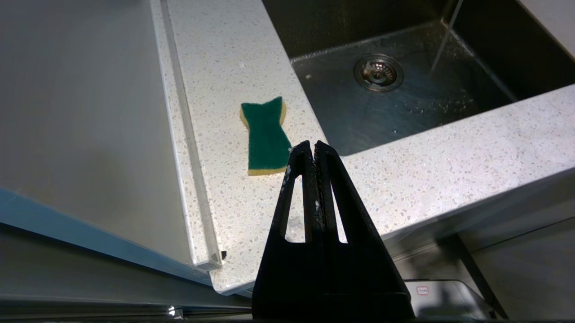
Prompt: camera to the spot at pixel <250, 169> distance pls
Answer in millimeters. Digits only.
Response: 335

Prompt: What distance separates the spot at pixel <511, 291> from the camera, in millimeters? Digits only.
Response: 858

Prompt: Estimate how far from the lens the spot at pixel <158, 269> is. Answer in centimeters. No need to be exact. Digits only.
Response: 23

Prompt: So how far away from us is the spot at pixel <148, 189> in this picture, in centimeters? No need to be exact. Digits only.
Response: 22

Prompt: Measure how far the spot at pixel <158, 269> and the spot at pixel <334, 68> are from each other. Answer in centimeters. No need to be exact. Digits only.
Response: 62

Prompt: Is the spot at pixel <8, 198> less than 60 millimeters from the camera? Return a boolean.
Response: false

